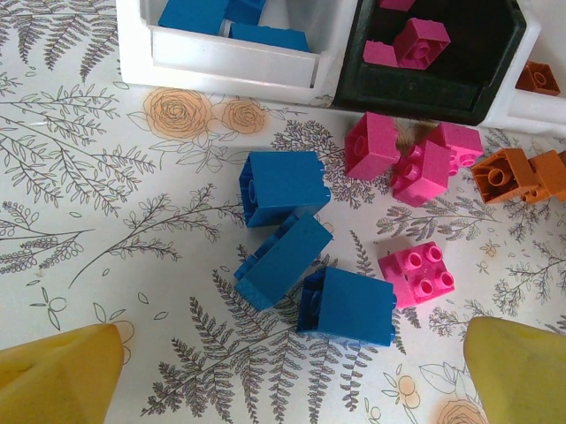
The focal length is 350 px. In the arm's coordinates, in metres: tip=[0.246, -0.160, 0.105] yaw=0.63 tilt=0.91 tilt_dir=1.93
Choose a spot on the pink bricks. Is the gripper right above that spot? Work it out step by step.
Pink bricks: at (416, 274)
Going straight down, the gripper lands at: (233, 350)
Gap right in the picture ≈ 0.100 m
Gap up in the picture ≈ 0.040 m
Picture right, in the arm's axes = (cos(yaw), sin(yaw)) = (cos(0.63), sin(0.63)) = (0.808, 0.589)
Picture up, in the arm's axes = (-sin(yaw), cos(yaw)) = (-0.589, 0.808)
Move = gap right × picture right + gap up × picture up = 0.100 × (0.808, 0.589) + 0.040 × (-0.589, 0.808) = (0.057, 0.091) m
New position = tip + move = (0.246, -0.160) + (0.057, 0.091) = (0.303, -0.069) m
Length of the move = √(0.057² + 0.091²) = 0.107 m
Lined up (within 0.02 m)? 0.107 ≥ 0.02, so no
